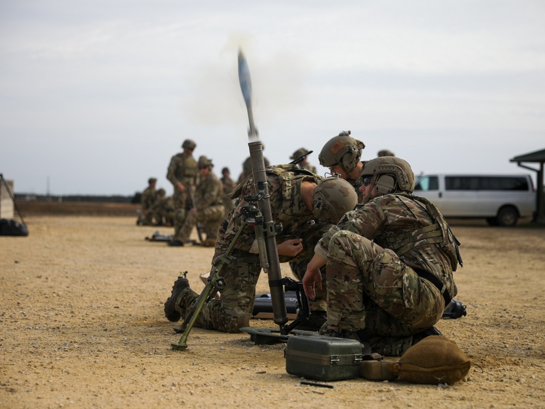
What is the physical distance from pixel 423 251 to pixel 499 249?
12877 millimetres

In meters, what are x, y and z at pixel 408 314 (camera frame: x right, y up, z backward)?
(0.93, -0.75, -4.76)

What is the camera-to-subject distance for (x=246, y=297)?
609 centimetres

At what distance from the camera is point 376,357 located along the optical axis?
4576mm

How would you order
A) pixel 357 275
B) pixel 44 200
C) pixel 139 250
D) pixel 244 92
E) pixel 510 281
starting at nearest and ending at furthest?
pixel 357 275, pixel 244 92, pixel 510 281, pixel 139 250, pixel 44 200

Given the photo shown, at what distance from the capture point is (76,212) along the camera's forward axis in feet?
123

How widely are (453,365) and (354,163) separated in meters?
2.57

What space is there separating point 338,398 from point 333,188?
193 centimetres

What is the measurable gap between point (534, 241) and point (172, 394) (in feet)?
57.3

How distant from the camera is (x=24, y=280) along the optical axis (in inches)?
364

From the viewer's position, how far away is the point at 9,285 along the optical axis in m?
8.75

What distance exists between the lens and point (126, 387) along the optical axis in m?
4.18

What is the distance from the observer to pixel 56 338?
571 centimetres

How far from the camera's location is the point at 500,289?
9.65m

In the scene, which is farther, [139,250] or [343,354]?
[139,250]

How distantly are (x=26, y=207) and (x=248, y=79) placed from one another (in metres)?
35.2

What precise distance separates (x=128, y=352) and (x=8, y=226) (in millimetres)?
13465

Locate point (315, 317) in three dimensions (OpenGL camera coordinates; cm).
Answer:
(37, -98, -608)

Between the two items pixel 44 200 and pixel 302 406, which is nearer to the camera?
pixel 302 406

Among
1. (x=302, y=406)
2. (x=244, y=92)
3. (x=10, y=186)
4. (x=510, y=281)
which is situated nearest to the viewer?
(x=302, y=406)

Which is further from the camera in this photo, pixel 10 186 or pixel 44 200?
pixel 44 200

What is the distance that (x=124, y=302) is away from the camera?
7.88 m

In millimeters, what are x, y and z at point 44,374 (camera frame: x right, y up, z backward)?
(-1455, -1080, -4487)
